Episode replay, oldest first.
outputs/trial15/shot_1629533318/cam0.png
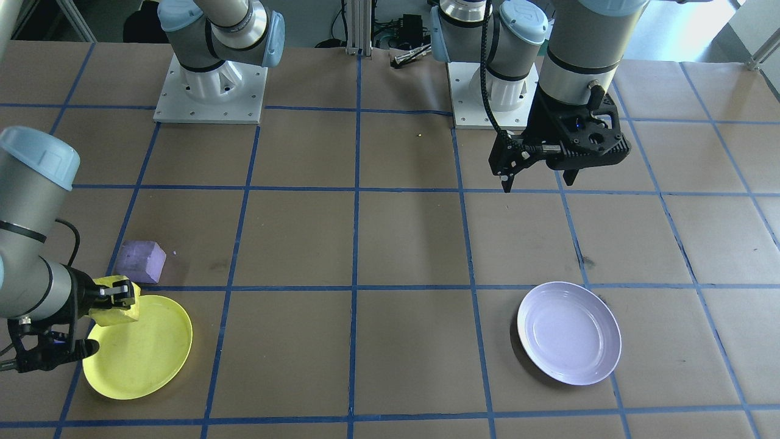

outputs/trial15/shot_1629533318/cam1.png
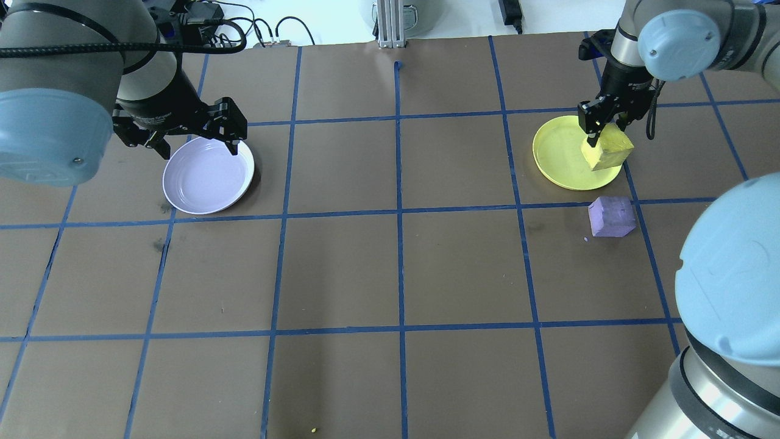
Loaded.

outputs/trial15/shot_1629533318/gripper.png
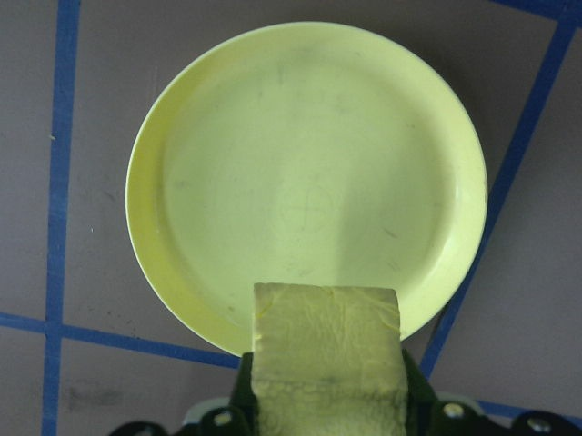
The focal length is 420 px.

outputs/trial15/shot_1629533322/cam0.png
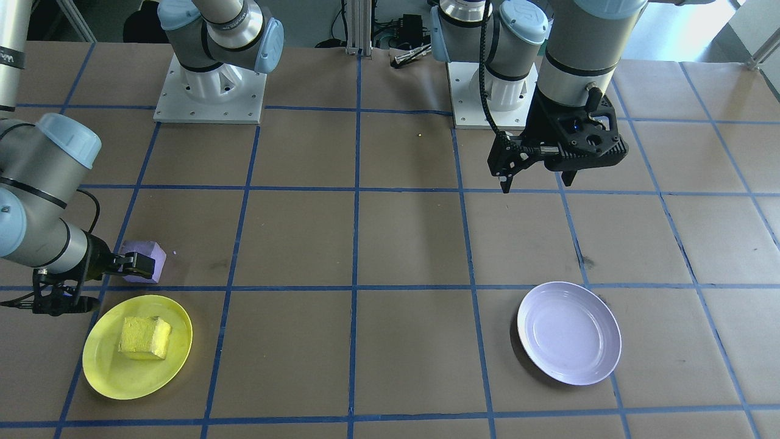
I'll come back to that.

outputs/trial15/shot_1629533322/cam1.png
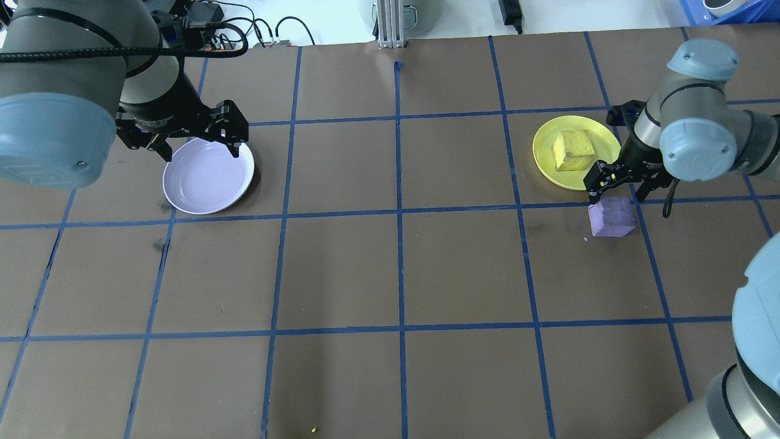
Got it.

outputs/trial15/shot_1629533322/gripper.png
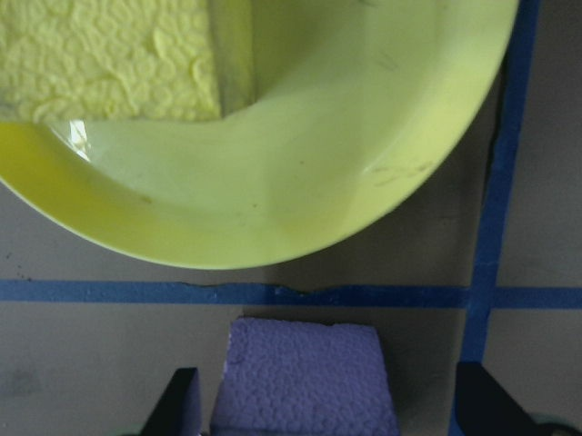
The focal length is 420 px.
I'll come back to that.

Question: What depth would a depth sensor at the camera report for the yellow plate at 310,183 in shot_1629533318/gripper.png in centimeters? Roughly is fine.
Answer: 23cm.

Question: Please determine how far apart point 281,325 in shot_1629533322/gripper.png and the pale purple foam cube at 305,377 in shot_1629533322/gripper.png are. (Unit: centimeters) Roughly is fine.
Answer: 3cm.

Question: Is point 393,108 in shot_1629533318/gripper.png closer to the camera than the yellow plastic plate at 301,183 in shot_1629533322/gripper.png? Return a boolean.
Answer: False

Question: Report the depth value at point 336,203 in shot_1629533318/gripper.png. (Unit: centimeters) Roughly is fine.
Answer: 24cm.

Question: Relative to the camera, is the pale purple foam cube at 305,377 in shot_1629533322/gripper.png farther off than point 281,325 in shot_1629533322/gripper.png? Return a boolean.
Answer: False

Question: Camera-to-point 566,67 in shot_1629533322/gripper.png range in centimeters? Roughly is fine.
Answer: 14cm.

